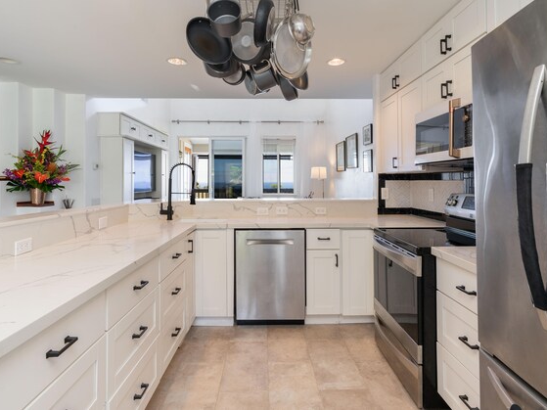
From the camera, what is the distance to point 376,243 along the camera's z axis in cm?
240

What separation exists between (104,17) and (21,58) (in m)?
1.28

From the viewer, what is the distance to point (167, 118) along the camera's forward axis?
6.78 meters

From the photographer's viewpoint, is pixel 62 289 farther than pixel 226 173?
No

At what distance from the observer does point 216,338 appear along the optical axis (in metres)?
2.43

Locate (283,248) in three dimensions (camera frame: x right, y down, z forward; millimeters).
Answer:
(79, 361, 2595)

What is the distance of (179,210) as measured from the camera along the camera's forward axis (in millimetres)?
3081

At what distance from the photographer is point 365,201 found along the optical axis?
3.15 m

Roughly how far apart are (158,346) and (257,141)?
576 cm

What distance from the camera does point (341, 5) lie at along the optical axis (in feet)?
6.19

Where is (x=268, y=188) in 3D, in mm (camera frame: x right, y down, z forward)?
(-121, -382, 7079)

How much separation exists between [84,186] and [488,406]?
4.36 metres

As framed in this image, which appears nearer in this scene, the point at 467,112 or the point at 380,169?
the point at 467,112

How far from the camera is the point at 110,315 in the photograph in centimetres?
110

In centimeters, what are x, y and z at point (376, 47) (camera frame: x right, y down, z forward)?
(81, -125, 247)

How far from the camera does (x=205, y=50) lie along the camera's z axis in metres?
1.73

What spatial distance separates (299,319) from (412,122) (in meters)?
1.85

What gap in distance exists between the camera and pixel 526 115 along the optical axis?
767 millimetres

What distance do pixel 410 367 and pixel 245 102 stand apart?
626 centimetres

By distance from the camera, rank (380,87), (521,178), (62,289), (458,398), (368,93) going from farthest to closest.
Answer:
(368,93) → (380,87) → (458,398) → (62,289) → (521,178)

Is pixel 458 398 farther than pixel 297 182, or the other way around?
pixel 297 182

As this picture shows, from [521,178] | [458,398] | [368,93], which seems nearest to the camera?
[521,178]

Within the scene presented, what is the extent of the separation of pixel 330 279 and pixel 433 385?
1.11 m
